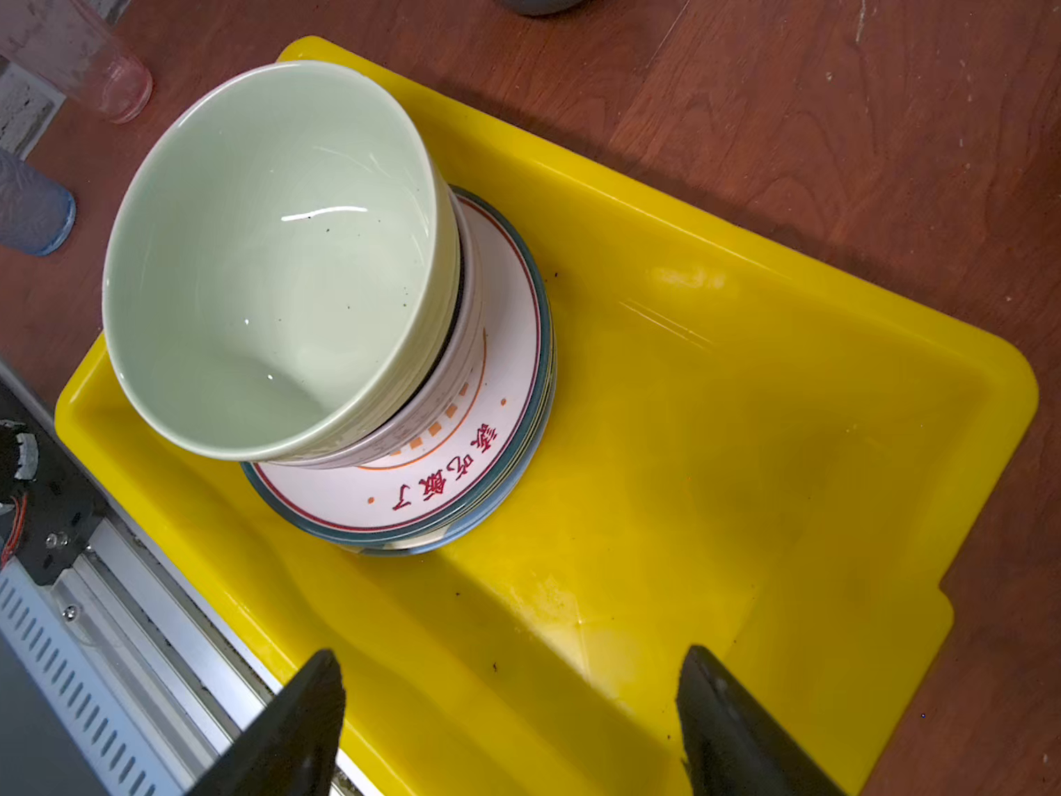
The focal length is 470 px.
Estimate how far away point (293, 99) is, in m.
0.200
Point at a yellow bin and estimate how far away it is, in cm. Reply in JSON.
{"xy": [788, 424], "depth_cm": 24.7}
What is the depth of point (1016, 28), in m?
0.262
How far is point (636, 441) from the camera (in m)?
0.265
